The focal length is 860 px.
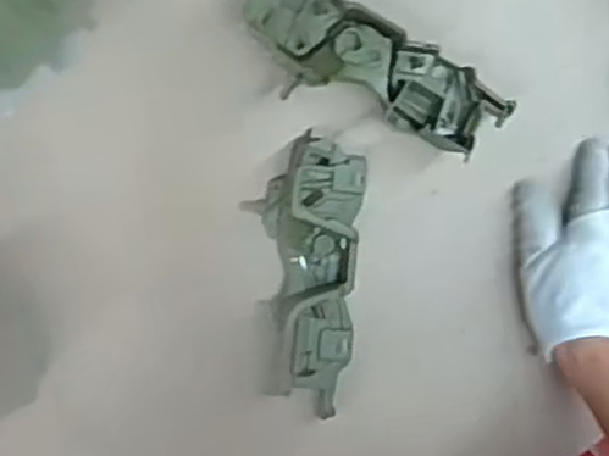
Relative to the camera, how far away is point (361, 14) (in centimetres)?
57.1

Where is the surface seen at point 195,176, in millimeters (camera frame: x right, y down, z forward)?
(-78, -37, 626)

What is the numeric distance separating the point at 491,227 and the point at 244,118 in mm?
196

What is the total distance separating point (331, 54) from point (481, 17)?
13.7cm

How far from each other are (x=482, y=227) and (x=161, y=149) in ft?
0.78

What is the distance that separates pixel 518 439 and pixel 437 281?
126 millimetres

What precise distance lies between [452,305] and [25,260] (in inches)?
11.81

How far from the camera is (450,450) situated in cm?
61.2

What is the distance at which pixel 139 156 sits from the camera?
24.38 inches

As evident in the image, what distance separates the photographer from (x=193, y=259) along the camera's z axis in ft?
2.06

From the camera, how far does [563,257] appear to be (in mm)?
581

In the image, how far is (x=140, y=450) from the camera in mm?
608

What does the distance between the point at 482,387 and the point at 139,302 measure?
0.25m

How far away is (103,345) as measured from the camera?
0.61 m

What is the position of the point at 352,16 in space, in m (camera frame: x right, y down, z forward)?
(0.032, -0.141, 0.571)

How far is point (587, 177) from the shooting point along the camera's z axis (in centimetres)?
60.7

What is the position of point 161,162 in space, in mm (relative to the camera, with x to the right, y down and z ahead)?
(-101, -47, 623)

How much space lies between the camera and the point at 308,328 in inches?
24.33
